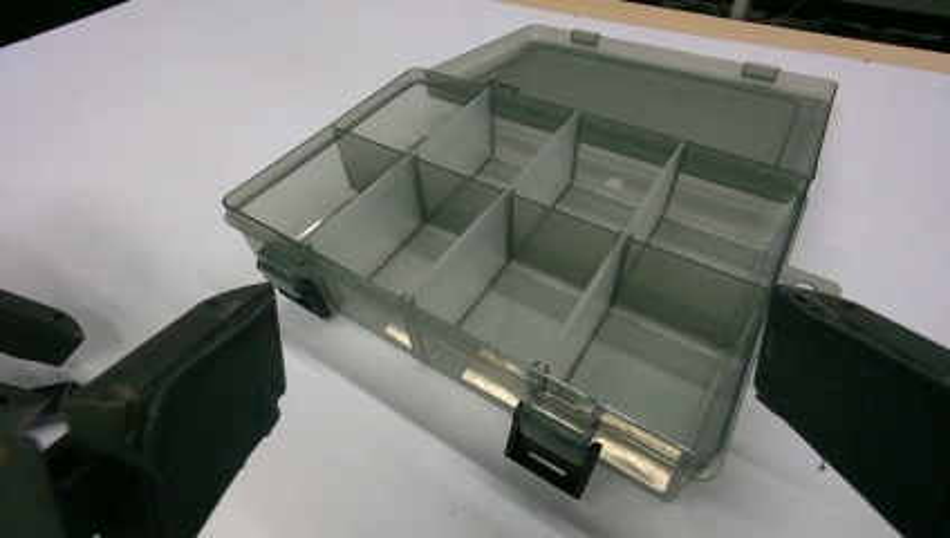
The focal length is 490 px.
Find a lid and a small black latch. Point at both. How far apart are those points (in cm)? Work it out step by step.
Lid: pixel (747, 108), depth ~ 28.6 cm
Small black latch: pixel (559, 458), depth ~ 14.7 cm
Gap across the image ~ 20.5 cm
Depth gap = 28.6 - 14.7 = 13.9 cm
Straight-line distance = sqrt(gap across the image**2 + depth gap**2) = sqrt(20.5**2 + 13.9**2) = 24.8 cm
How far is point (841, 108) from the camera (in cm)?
28.1
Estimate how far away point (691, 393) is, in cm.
17.5
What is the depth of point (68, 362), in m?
0.199
